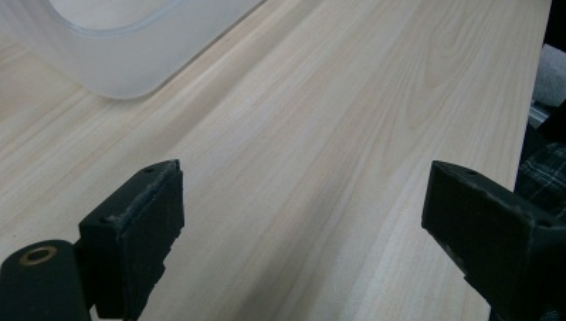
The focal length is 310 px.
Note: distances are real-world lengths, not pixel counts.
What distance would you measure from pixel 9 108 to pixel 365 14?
23.3 centimetres

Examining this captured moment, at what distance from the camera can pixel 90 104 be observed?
155 mm

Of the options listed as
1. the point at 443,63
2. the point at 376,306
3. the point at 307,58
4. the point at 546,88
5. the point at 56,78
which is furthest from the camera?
the point at 546,88

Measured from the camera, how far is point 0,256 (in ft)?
0.39

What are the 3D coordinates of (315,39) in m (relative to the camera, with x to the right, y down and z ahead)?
(0.022, -0.084, 0.213)

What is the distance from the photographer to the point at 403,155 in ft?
0.59

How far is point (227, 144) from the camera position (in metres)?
0.16

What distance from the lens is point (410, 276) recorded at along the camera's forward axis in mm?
146

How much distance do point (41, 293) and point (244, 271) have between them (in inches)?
3.53

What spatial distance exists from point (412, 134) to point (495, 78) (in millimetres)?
100

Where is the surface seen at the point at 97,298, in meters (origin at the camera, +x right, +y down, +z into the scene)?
(-0.040, 0.030, 0.065)

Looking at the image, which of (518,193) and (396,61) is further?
(518,193)

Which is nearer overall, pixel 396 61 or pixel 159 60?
pixel 159 60

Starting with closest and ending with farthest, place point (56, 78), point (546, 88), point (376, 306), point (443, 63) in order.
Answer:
1. point (376, 306)
2. point (56, 78)
3. point (443, 63)
4. point (546, 88)

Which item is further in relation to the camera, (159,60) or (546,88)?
(546,88)

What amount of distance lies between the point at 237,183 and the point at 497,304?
0.359 feet

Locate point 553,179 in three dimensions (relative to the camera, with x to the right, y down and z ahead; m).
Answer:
(0.233, 0.016, 0.268)

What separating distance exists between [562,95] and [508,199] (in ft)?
5.57

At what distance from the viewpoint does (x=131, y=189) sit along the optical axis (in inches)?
2.94

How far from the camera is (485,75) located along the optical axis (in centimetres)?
23.0

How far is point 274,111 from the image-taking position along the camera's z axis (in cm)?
17.6

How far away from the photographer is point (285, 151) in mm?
165

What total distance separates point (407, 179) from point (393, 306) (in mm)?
67
